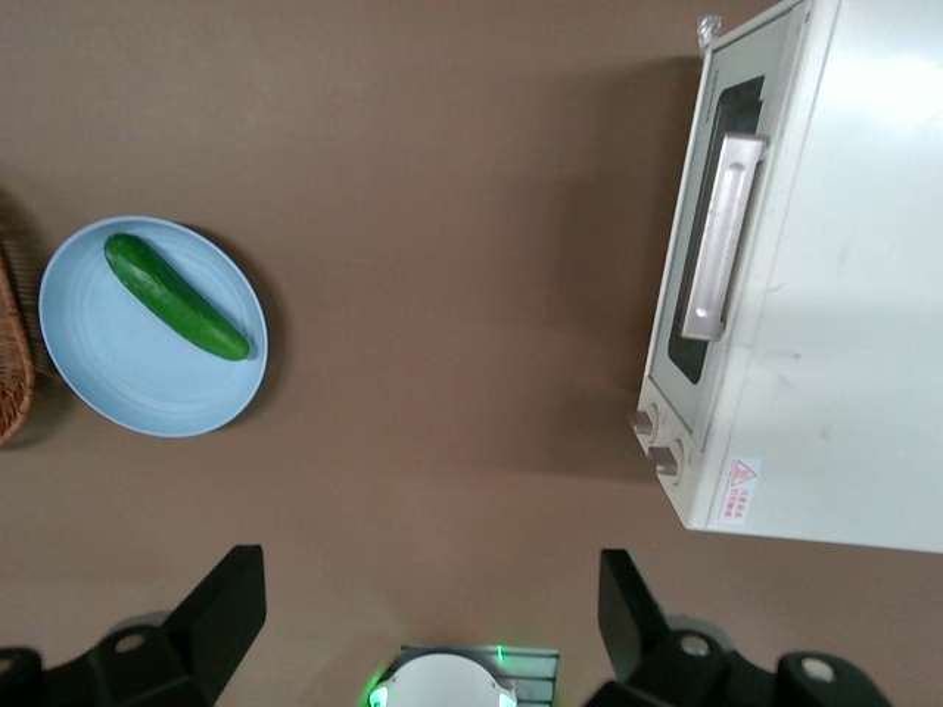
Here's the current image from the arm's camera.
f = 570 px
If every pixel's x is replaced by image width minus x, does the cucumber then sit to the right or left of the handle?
right
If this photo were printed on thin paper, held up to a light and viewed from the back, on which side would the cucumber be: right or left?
right
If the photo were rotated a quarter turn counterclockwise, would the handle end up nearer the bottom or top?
top
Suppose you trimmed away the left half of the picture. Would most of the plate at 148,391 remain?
no
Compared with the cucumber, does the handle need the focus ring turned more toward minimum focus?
yes
